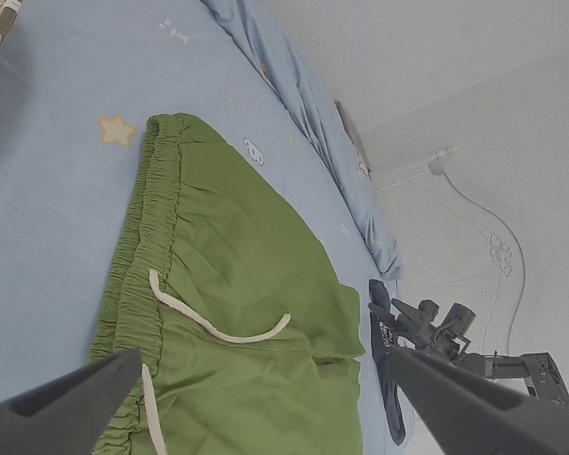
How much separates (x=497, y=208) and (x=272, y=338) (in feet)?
4.876

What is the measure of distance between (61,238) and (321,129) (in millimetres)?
665

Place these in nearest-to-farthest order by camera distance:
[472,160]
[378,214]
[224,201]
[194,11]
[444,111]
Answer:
[224,201], [194,11], [378,214], [472,160], [444,111]

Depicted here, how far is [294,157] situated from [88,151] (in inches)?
17.70

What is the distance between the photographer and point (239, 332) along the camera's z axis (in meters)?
0.229

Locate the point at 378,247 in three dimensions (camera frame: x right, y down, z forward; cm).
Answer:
(33.4, 7.2, 91.4)

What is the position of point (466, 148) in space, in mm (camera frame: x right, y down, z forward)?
(1146, -477, 1438)

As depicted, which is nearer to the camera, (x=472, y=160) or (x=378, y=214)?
(x=378, y=214)

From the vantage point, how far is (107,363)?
6.3 cm

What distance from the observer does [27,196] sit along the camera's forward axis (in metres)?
0.119

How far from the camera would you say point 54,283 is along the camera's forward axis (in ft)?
0.404

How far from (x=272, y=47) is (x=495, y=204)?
1368 mm

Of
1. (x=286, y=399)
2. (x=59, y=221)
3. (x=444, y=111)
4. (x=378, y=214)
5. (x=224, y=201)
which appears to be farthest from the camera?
(x=444, y=111)

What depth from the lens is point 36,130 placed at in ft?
0.426

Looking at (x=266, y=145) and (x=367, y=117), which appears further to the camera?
(x=367, y=117)

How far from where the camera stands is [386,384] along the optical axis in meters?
0.624

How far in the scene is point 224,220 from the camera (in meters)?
0.222

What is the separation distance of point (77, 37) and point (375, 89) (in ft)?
6.172

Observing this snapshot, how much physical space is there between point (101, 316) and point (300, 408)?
0.265 m

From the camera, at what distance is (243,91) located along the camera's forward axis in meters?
0.448

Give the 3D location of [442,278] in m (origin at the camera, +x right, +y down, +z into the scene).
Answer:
(0.790, 0.256, 1.208)

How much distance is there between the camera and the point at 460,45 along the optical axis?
1350mm

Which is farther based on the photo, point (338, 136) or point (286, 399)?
point (338, 136)
